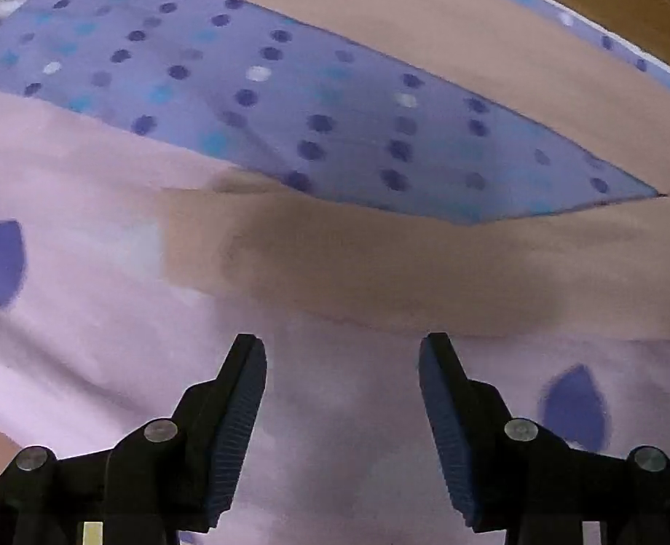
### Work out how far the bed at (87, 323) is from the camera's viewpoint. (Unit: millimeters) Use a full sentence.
The bed at (87, 323) sits 152 millimeters from the camera.

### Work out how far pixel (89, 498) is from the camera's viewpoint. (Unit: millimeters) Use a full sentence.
Pixel (89, 498) sits 68 millimeters from the camera.

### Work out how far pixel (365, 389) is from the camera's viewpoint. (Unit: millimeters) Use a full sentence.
Pixel (365, 389) sits 160 millimeters from the camera.

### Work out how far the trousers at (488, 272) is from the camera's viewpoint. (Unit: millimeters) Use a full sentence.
The trousers at (488, 272) sits 187 millimeters from the camera.

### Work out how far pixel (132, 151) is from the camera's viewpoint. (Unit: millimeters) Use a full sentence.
Pixel (132, 151) sits 186 millimeters from the camera.

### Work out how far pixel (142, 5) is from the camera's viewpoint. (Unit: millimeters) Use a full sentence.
Pixel (142, 5) sits 229 millimeters from the camera.

